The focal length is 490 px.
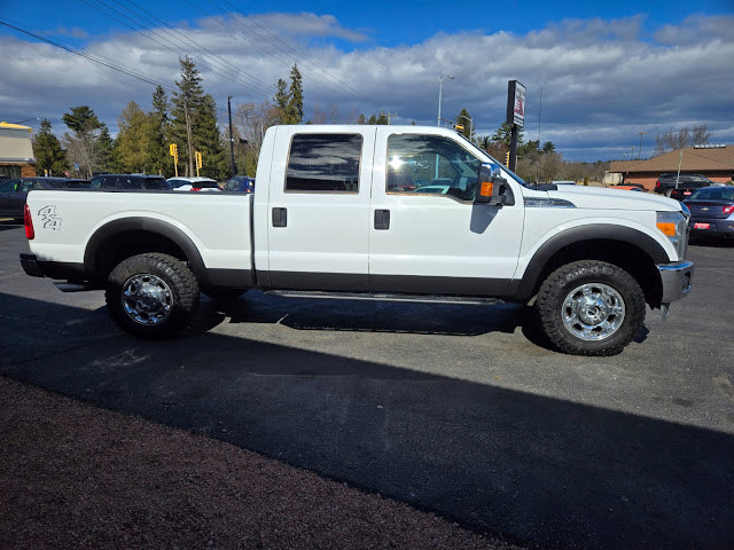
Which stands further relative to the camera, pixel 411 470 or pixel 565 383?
pixel 565 383

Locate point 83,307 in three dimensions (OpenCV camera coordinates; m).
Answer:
(-3.69, 0.43, 6.38)

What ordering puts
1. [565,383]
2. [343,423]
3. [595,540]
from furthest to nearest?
[565,383] > [343,423] > [595,540]

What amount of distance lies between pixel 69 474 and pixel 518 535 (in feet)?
7.73

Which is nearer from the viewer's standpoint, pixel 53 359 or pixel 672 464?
pixel 672 464

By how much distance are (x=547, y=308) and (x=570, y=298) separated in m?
0.25

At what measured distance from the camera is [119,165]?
71.2 metres

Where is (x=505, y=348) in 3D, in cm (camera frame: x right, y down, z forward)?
(139, 74, 493)

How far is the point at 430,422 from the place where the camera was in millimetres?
3340

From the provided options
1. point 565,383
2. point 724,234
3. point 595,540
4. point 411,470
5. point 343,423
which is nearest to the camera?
point 595,540

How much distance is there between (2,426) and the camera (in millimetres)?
3178

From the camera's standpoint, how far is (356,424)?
10.8 ft

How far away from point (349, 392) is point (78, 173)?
8343 centimetres

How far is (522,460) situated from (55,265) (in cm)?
473

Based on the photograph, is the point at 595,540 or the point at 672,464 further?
the point at 672,464

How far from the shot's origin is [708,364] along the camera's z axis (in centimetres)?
451

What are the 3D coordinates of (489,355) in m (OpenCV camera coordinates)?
(1.17, 0.78, 4.71)

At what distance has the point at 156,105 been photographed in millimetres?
76000

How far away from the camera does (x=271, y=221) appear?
466 centimetres

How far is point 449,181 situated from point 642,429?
8.32ft

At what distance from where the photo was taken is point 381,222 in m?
4.54

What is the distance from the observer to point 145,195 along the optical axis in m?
4.81

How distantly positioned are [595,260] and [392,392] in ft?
7.87
